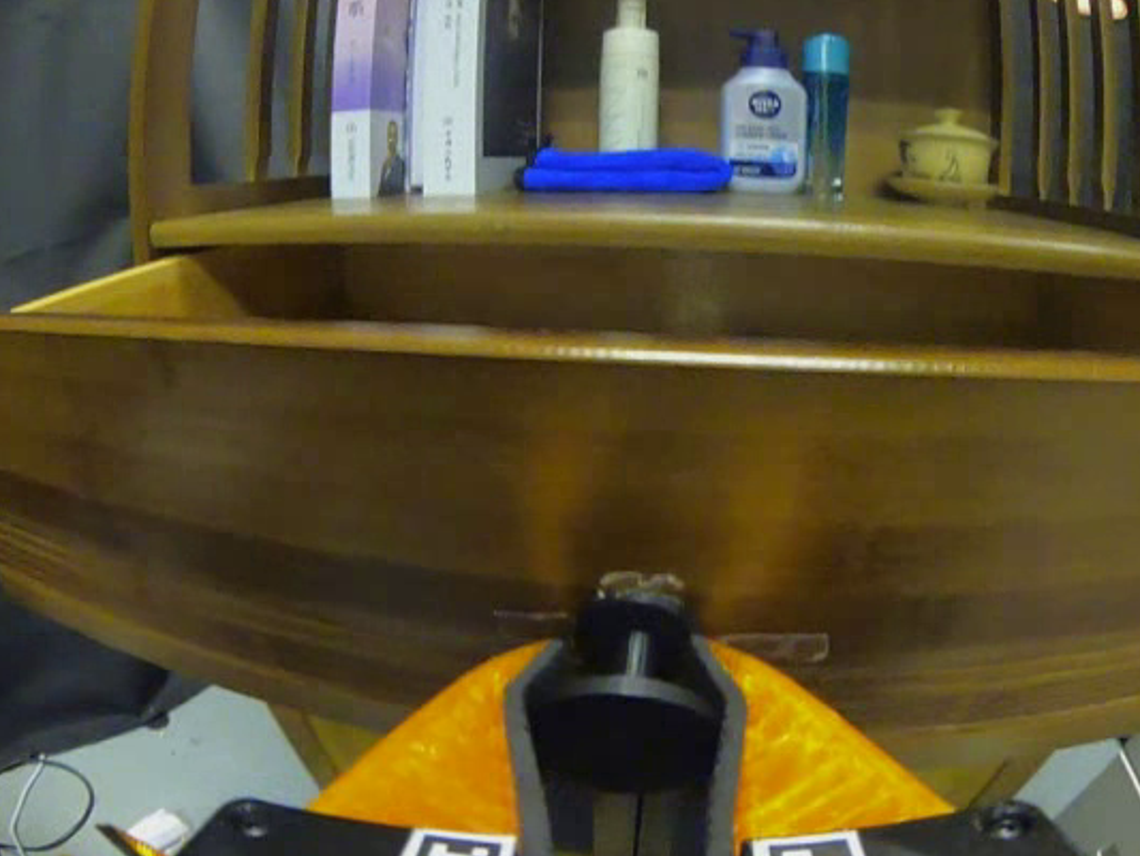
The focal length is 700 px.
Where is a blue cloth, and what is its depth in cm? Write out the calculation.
Location: (670, 170)
Edges: (525, 170), (730, 170)
Apparent span = 730 - 525 = 205 px
Actual span ≈ 13.0 cm
Depth = focal length × actual span / apparent span = 700 × 13.0 / 205 = 44.4 cm
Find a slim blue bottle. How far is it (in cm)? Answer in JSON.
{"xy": [822, 58], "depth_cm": 44.4}
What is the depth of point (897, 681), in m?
0.160
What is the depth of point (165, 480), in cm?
16.1
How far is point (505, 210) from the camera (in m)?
0.289
